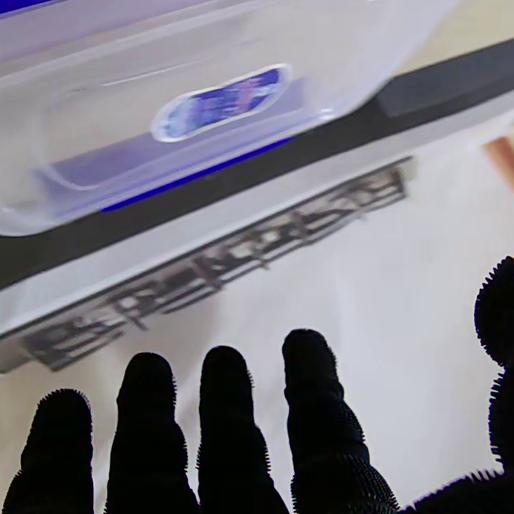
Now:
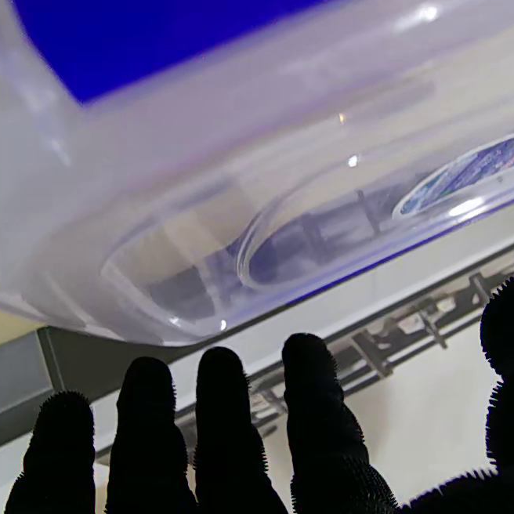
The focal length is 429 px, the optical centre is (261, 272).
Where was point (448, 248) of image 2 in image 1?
[276, 190]
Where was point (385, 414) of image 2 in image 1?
[215, 322]
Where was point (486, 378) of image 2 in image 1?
[297, 294]
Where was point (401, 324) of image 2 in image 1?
[233, 250]
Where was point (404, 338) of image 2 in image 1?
[234, 262]
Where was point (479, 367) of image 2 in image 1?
[292, 285]
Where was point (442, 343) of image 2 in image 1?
[265, 266]
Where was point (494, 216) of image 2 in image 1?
[315, 166]
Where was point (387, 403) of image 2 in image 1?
[218, 314]
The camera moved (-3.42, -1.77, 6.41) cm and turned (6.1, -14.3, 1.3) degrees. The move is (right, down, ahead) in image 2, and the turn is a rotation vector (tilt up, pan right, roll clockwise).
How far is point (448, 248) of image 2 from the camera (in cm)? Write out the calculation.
Match in image 1: (276, 190)
Lens distortion: small
Without the rotation = (276, 190) rotated by (-6.1, 14.3, -1.3) degrees = (384, 233)
Shift in x = 384 − 448 = -64 px
Pixels from centre = 384 − 261 = 123 px
Depth = (focal length × move right − pixels from centre × move ahead) ÷ shift = (429 × (-3.42) − 123 × 6.41) ÷ (-64) = (-1467.18 − 788.43) ÷ (-64) = -2255.61 ÷ (-64) = 35.2 cm
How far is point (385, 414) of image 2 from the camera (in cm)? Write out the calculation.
Match in image 1: (215, 322)
Lens distortion: small
Without the rotation = (215, 322) rotated by (-6.1, 14.3, -1.3) degrees = (325, 369)
Shift in x = 325 − 385 = -60 px
Pixels from centre = 325 − 261 = 64 px
Depth = (focal length × move right − pixels from centre × move ahead) ÷ shift = (429 × (-3.42) − 64 × 6.41) ÷ (-60) = (-1467.18 − 410.24) ÷ (-60) = -1877.42 ÷ (-60) = 31.3 cm
